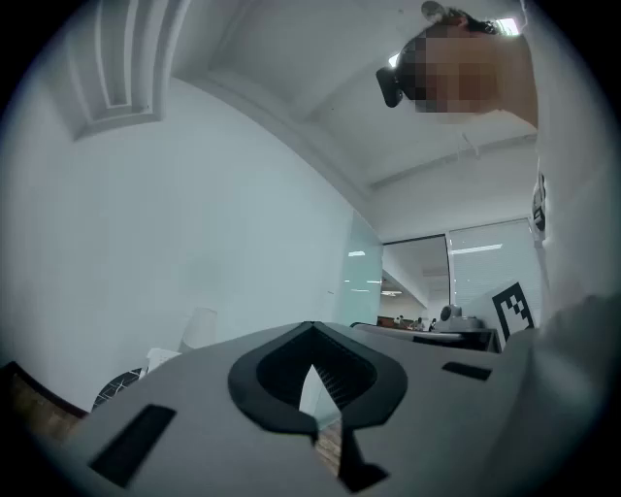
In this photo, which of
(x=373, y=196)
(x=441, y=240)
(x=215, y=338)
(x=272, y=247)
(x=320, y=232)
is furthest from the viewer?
(x=373, y=196)

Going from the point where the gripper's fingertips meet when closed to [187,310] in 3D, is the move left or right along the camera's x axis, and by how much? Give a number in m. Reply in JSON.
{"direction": "left", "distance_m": 0.670}

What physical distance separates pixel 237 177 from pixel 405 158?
2.293 metres

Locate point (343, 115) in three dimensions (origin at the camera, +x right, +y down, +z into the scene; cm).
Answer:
(42.6, -173.6, 148.3)

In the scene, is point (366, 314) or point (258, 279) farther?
point (366, 314)

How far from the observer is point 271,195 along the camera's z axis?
1.045m

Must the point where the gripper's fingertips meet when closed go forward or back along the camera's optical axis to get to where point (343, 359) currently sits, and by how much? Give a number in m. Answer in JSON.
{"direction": "back", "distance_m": 0.036}

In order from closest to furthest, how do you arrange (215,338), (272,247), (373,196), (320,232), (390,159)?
1. (215,338)
2. (272,247)
3. (320,232)
4. (390,159)
5. (373,196)

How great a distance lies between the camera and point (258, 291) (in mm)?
905

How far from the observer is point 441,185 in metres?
1.576

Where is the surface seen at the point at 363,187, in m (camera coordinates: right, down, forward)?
(0.893, -1.039, 2.269)

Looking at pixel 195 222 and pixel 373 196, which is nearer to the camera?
pixel 195 222

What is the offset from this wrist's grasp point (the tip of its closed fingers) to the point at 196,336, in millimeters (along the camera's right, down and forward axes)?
(-514, 334, 387)

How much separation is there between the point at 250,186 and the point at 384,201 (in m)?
2.146

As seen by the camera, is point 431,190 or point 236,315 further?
point 431,190

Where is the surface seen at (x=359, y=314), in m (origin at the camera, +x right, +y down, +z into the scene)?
(0.527, 0.691, 1.445)

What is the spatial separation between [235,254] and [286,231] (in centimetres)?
41.8

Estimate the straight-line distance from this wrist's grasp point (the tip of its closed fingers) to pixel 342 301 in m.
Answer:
1.322

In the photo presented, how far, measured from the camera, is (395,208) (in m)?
2.043

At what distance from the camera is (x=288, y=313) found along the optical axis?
1017 millimetres

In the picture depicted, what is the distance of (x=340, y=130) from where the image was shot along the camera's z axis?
1.704 meters

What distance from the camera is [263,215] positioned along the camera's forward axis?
3.238ft

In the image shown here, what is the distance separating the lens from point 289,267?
107.9 cm

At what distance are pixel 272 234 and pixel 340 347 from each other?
0.998m

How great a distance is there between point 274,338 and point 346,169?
2392 millimetres

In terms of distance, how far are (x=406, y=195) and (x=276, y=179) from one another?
1999 mm

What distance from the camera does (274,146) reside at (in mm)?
1104
